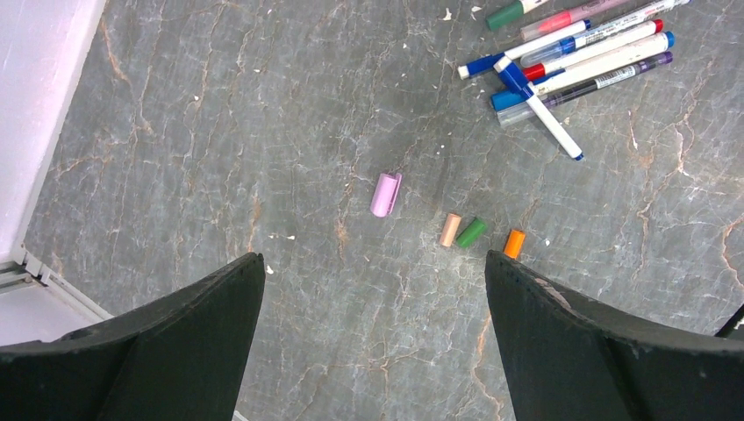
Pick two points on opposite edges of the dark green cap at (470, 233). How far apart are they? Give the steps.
True size ≈ 3.0 cm
Edge pixels: (459, 245), (482, 222)
Apparent size = √((482 - 459)² + (245 - 222)²) = 33 px
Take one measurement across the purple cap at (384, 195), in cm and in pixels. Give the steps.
True size ≈ 4.1 cm
Edge pixels: (378, 217), (391, 175)
Apparent size = √((391 - 378)² + (217 - 175)²) = 44 px
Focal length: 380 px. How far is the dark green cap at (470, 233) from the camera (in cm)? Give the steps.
Distance = focal length × true size / apparent size = 380 × 3.0 / 33 = 34.5 cm
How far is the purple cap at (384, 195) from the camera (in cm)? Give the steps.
Distance = focal length × true size / apparent size = 380 × 4.1 / 44 = 35.4 cm
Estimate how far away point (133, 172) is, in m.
0.444
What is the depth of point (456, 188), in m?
0.362
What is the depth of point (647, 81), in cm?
31.4
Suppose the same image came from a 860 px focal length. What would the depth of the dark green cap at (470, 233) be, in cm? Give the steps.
Distance = focal length × true size / apparent size = 860 × 3.0 / 33 = 78.2 cm
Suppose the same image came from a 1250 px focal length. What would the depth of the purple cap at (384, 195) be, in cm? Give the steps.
Distance = focal length × true size / apparent size = 1250 × 4.1 / 44 = 116.5 cm
